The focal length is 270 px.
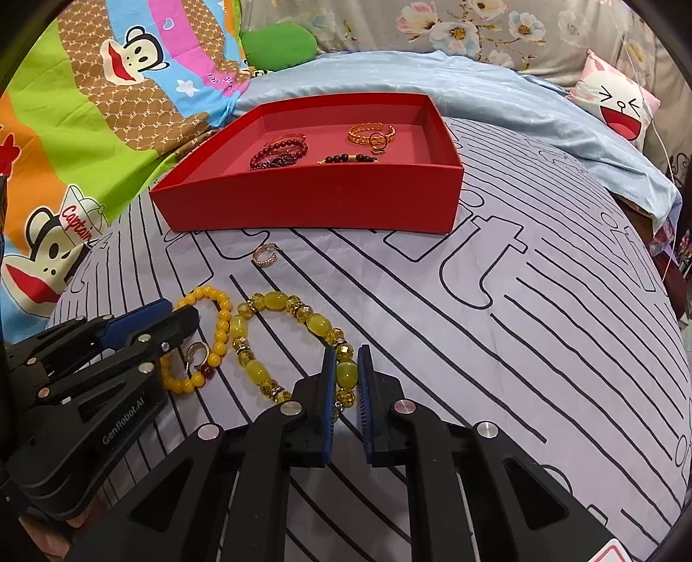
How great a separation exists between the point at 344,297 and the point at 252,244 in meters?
0.084

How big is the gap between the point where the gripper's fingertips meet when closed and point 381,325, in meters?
0.026

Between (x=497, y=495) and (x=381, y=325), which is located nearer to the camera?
(x=497, y=495)

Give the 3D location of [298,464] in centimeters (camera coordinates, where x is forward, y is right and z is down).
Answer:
(6.6, -1.4, 5.1)

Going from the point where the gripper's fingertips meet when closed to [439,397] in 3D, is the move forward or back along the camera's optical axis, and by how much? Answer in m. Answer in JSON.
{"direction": "back", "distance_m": 0.018}

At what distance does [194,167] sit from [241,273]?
0.149 meters

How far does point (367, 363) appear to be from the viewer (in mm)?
104

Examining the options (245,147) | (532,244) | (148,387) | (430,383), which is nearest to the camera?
(148,387)

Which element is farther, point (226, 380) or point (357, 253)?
point (357, 253)

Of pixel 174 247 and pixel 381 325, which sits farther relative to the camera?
pixel 174 247

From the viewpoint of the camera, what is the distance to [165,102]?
13.68 inches

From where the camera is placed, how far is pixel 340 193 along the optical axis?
155 mm

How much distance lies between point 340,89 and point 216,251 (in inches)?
16.53

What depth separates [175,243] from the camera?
200mm

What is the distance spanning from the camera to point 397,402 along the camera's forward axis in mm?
80

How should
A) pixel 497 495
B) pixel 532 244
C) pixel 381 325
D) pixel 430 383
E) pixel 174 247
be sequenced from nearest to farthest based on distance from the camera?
pixel 497 495 → pixel 430 383 → pixel 381 325 → pixel 532 244 → pixel 174 247

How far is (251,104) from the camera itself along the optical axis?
443 mm

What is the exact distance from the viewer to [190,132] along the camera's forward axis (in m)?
0.374

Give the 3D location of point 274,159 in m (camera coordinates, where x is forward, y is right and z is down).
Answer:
(0.236, -0.072, -0.130)

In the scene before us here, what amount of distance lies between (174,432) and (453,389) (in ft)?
0.478

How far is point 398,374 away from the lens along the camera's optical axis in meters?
0.121

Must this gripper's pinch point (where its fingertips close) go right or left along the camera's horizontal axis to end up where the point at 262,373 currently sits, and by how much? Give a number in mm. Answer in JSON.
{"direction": "left", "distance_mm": 43}

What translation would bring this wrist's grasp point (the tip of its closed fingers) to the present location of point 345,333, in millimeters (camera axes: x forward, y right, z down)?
(7, -2, -15)

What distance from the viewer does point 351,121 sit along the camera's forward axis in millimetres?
316

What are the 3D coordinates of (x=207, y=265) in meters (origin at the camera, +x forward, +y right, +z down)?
(0.179, -0.103, -0.019)

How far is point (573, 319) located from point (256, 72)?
1141 millimetres

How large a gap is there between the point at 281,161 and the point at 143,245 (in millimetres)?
163
